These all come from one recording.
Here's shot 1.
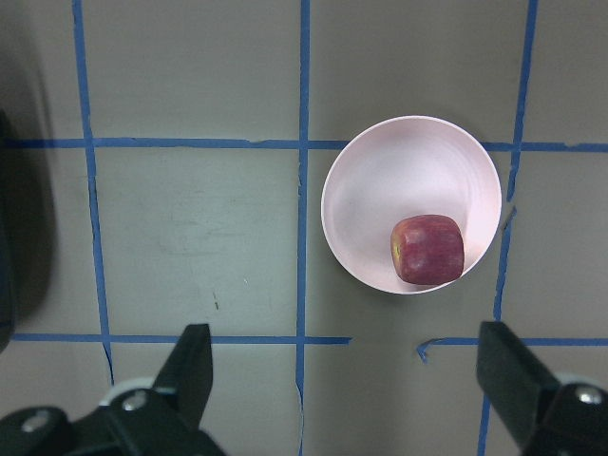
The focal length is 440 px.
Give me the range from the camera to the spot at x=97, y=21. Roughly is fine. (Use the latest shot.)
Approximately 18 in.
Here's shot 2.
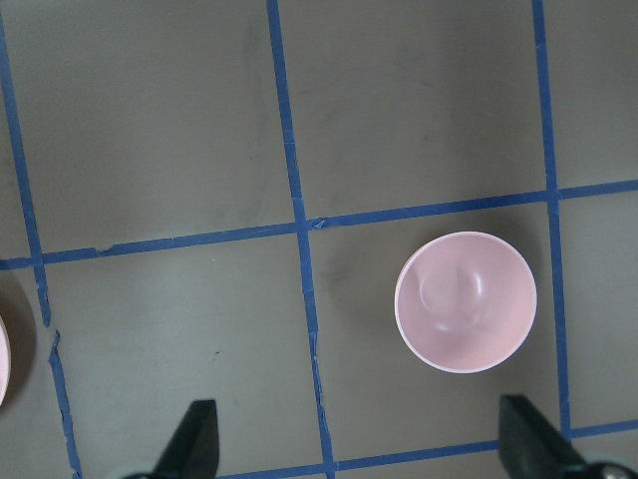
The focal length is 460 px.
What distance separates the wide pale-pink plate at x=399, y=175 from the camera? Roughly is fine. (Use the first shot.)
20 in from the camera.
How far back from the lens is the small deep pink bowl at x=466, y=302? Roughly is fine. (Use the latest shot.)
About 17 in.
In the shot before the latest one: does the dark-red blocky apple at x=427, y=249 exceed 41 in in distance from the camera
Nope.
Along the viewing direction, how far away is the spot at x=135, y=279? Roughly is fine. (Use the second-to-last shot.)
That's 21 in.
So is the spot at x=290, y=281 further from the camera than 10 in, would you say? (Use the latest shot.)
Yep.
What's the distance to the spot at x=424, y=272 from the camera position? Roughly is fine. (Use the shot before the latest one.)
It's about 18 in away.
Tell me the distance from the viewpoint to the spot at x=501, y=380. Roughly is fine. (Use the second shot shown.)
About 18 in from the camera.
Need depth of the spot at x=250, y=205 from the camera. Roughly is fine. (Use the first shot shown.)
20 in or so.
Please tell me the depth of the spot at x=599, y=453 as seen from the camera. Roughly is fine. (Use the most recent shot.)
It's roughly 18 in from the lens.
